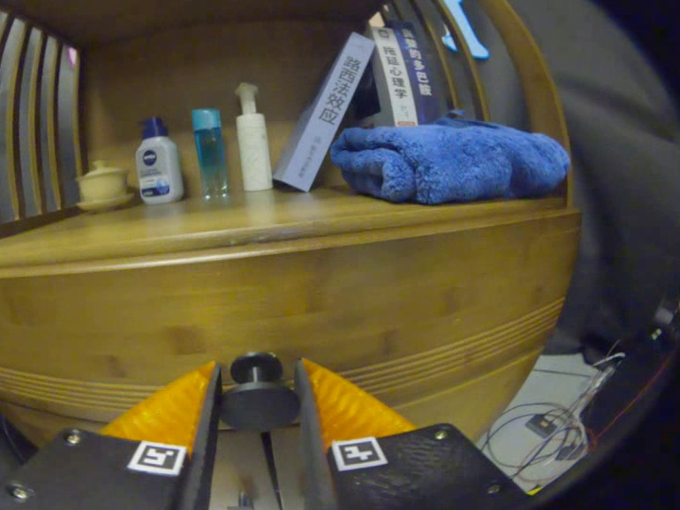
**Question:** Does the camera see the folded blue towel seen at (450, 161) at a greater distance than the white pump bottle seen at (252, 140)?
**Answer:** no

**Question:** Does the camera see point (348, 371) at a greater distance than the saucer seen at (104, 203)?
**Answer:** no

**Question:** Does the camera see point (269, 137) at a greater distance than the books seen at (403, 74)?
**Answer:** yes

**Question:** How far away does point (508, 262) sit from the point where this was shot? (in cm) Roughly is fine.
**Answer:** It's roughly 21 cm from the lens.

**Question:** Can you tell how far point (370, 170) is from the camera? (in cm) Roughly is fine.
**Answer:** I'd estimate 23 cm.

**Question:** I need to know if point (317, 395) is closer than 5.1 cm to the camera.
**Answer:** no

